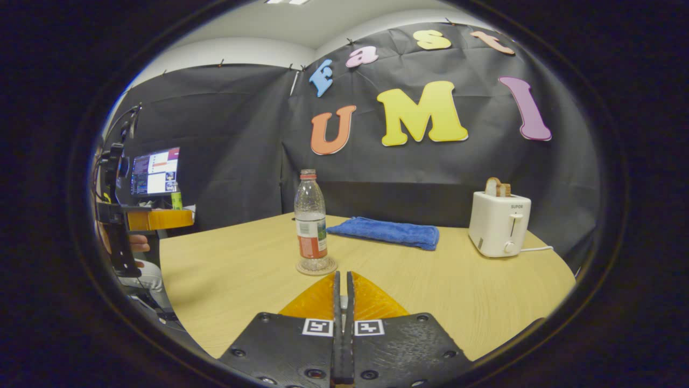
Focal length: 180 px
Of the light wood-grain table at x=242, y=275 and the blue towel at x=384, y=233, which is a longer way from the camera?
blue towel

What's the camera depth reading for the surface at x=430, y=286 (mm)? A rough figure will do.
234

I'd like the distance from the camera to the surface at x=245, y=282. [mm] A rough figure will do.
250

